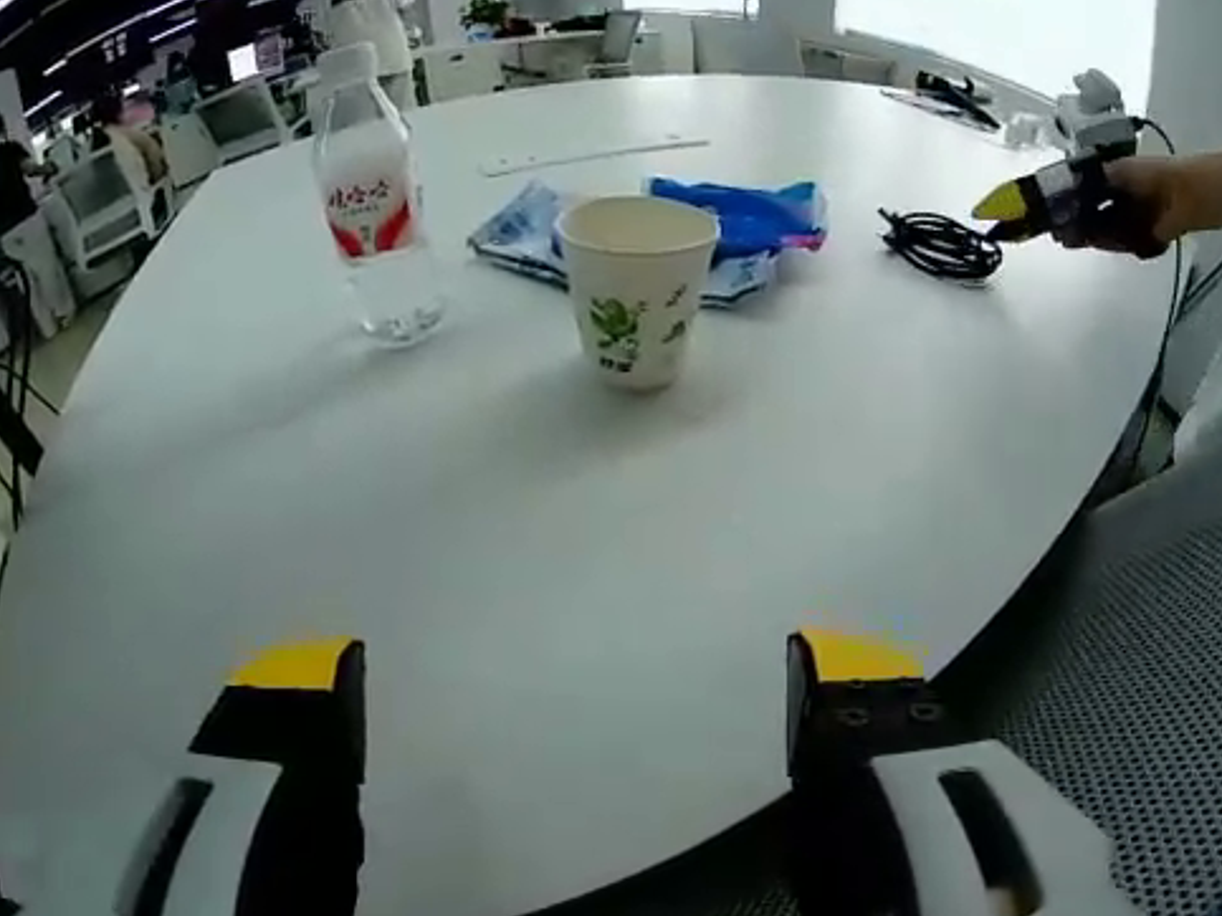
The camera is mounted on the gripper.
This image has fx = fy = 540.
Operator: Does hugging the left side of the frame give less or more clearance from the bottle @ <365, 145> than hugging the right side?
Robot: less
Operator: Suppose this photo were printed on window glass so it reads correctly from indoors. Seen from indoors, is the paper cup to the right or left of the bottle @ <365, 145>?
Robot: right
